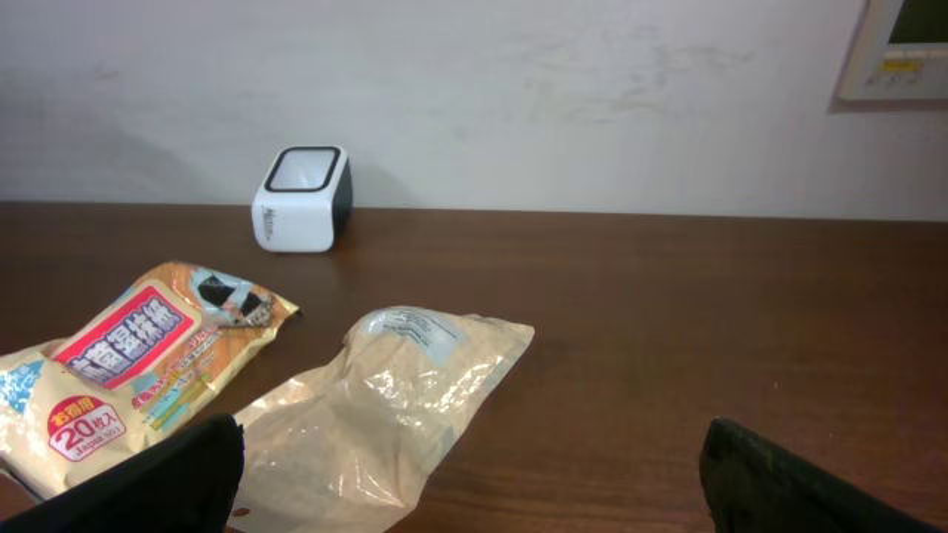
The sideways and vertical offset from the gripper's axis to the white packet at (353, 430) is 71 mm to the left and 139 mm down.
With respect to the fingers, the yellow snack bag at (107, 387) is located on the left.
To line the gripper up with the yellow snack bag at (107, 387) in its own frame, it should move 230 mm to the left and 124 mm down.
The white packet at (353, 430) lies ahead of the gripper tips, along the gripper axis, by 148 mm.
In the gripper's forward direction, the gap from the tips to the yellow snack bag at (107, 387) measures 168 mm.
